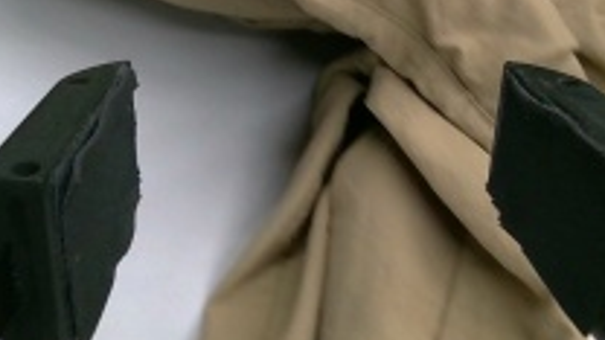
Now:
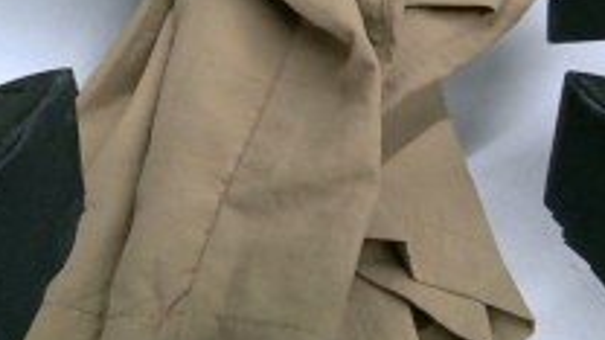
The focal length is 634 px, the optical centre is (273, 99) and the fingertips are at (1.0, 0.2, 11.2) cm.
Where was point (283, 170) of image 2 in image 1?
out of view
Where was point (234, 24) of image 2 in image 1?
[406, 236]
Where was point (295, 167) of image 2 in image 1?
out of view
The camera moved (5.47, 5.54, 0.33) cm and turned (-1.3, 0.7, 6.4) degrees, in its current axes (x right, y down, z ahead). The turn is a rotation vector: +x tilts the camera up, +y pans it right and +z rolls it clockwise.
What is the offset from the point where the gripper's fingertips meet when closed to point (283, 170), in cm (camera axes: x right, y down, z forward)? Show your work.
In image 1: out of view, so can't triangulate
Depth ≈ 16.2 cm
Right of the camera = (x - centre x) × depth / focal length = (283 - 273) × 16.2 / 634 = 0.3 cm
Down from the camera = (y - centre y) × depth / focal length = (170 - 99) × 16.2 / 634 = 1.8 cm
From the fingertips = (right, down, depth) - fingertips = (0.3, 1.8, 16.2) - (1.0, 0.2, 11.2) = (-0.7, 1.6, 5.0) cm
Between the fingers? no
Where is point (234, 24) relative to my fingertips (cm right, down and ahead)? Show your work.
In image 1: (406, 236)
Lens distortion: small
Corrected for the turn = (406, 236) rotated by (1.3, -0.7, -6.4) degrees = (411, 206)
Shift in y = 206 - 24 = 182 px
Pixels from centre = 206 - 99 = 107 px
Depth = (focal length × move down - pixels from centre × move ahead) / shift = (634 × 5.54 - 107 × 0.33) / 182 = (3512.36 - 35.31) / 182 = 3477.05 / 182 = 19.1 cm
Right of the camera = (x - centre x) × depth / focal length = (234 - 273) × 19.1 / 634 = -1.2 cm
Down from the camera = (y - centre y) × depth / focal length = (24 - 99) × 19.1 / 634 = -2.3 cm
From the fingertips = (right, down, depth) - fingertips = (-1.2, -2.3, 19.1) - (1.0, 0.2, 11.2) = (-2.2, -2.5, 7.9) cm
Between the fingers? no
